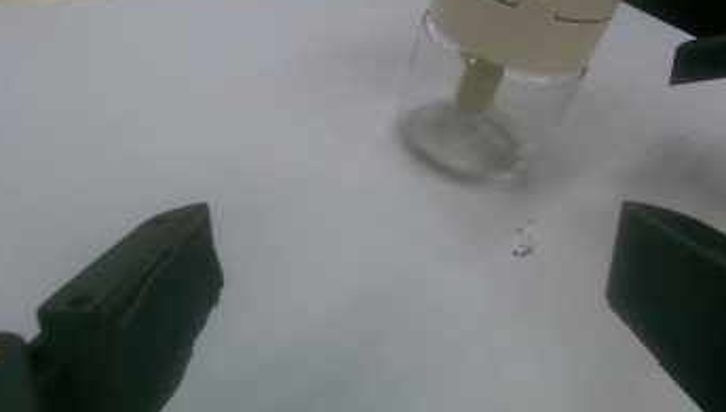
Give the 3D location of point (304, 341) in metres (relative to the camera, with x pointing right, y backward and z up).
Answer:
(-0.021, -0.168, -0.049)

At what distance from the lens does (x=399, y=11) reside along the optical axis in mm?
382

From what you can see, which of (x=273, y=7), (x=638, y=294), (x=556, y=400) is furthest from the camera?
(x=273, y=7)

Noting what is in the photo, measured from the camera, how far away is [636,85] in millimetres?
371

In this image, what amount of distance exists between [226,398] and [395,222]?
105 millimetres

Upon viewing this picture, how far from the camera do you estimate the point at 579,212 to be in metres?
0.248

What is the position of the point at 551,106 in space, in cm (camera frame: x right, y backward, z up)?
(9.0, -21.6, 4.7)

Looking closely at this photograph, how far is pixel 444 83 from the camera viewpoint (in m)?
0.214

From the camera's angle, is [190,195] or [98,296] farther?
[190,195]

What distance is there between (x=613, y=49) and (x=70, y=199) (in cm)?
44.1

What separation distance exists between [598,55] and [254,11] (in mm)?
295

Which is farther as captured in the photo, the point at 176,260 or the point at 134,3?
the point at 134,3

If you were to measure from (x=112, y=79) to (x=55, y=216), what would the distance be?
9.8 centimetres

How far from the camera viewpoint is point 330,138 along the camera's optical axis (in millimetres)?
250

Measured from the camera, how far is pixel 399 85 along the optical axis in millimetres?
299

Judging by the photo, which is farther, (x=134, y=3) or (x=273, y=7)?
(x=273, y=7)

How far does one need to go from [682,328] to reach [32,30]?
0.332 m

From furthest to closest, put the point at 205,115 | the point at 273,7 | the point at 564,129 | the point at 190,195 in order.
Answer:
the point at 273,7 → the point at 564,129 → the point at 205,115 → the point at 190,195

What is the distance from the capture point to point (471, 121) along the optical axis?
0.218m

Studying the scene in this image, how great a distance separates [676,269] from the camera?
0.251ft

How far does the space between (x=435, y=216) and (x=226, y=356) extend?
11.5cm

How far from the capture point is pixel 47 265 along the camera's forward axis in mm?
169

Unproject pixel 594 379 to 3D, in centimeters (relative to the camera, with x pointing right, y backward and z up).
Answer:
(9.1, -18.0, -6.8)
